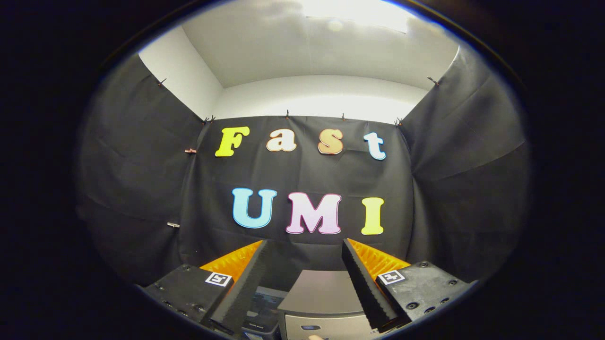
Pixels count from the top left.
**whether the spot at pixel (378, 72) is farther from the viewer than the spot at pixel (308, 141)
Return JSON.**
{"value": true}

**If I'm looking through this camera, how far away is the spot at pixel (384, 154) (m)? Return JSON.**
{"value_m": 1.081}

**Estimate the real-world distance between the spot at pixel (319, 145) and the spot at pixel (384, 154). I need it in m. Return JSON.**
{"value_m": 0.516}

